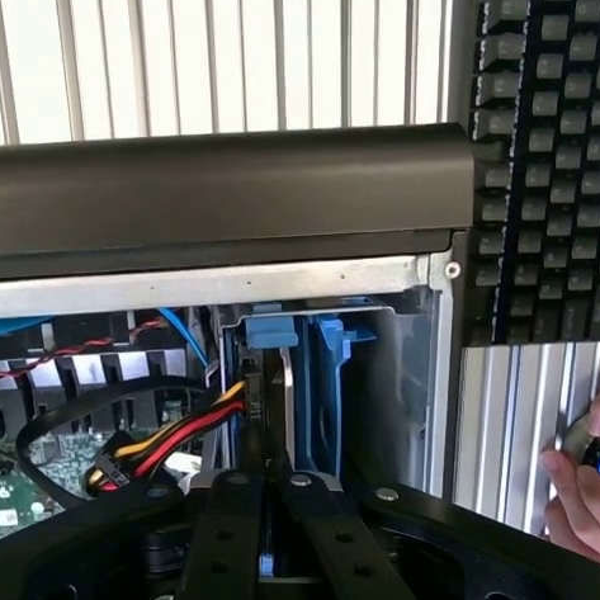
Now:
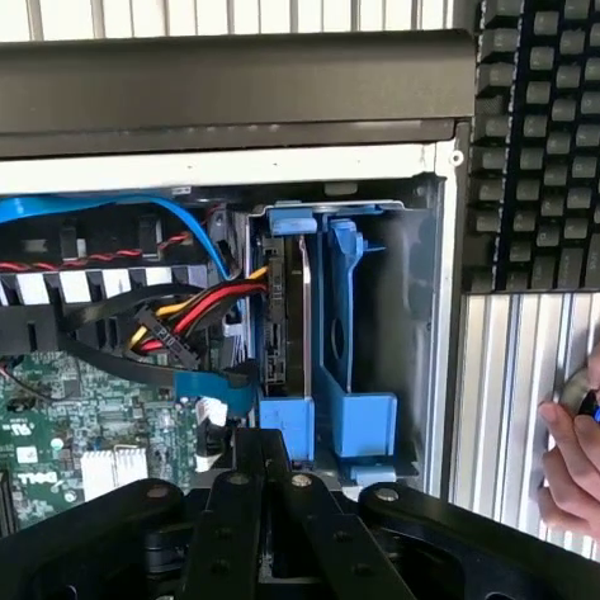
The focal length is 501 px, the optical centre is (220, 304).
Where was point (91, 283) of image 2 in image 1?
[62, 368]
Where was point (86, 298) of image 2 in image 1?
[58, 383]
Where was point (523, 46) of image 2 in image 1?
[525, 90]
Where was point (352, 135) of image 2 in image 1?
[336, 249]
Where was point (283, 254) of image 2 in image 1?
[262, 363]
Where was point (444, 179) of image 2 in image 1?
[439, 292]
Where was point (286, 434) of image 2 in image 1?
hidden
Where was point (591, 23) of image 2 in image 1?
[598, 65]
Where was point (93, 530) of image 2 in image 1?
on the gripper
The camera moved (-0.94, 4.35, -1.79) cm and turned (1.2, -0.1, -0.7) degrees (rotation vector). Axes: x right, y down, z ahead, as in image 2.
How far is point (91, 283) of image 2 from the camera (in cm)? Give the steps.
In image 1: (62, 368)
Lens distortion: small
Corrected for the turn = (62, 368) rotated by (-1.2, 0.1, 0.7) degrees = (62, 377)
Parallax in y = 377 - 283 = 94 px
Pixels from centre = 377 - 304 = 73 px
Depth = (focal length * move down - pixels from centre * move ahead) / parallax = (501 * 4.35 - 73 * (-1.79)) / 94 = (2179.35 - (-130.67)) / 94 = 2310.02 / 94 = 24.6 cm
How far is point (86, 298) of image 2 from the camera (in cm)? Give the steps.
In image 1: (58, 383)
Lens distortion: small
Corrected for the turn = (58, 383) rotated by (-1.2, 0.1, 0.7) degrees = (57, 392)
Parallax in y = 392 - 298 = 94 px
Pixels from centre = 392 - 304 = 88 px
Depth = (focal length * move down - pixels from centre * move ahead) / parallax = (501 * 4.35 - 88 * (-1.79)) / 94 = (2179.35 - (-157.52)) / 94 = 2336.87 / 94 = 24.9 cm
